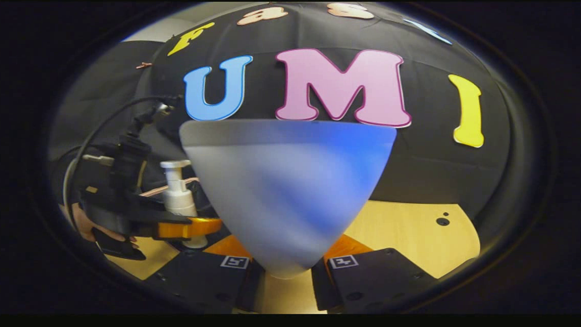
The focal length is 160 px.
Prompt: What is the distance between the camera and the surface at (328, 154)?
A: 0.8 inches
B: 1.6 inches
Response: B

Prompt: Compute the depth of the surface at (234, 276) in camera coordinates.
A: 3.4 inches
B: 1.1 inches
C: 0.6 inches
D: 1.9 inches
Response: D

Prompt: What's nearer the camera in this picture, the surface at (387, 264) or the surface at (393, 222)?
A: the surface at (393, 222)
B: the surface at (387, 264)
Response: B

Prompt: Taking depth into account, what's the distance between the surface at (244, 104) and the surface at (401, 188)?
A: 46.1 inches
B: 88.6 inches
C: 24.0 inches
Response: C

Prompt: the surface at (394, 245) or the surface at (244, 104) nearer to camera
A: the surface at (244, 104)
B: the surface at (394, 245)
Response: B

Prompt: Give the depth of the surface at (401, 188) relative to the camera.
A: 7.2 inches
B: 15.6 inches
Response: B

Prompt: how far is it the surface at (394, 245) to the surface at (328, 154)
A: 6.8 inches
B: 14.8 inches
Response: B

Prompt: Compute the norm of the vector from the surface at (387, 264) to the surface at (234, 276).
A: 3.2 inches
B: 2.0 inches
Response: A

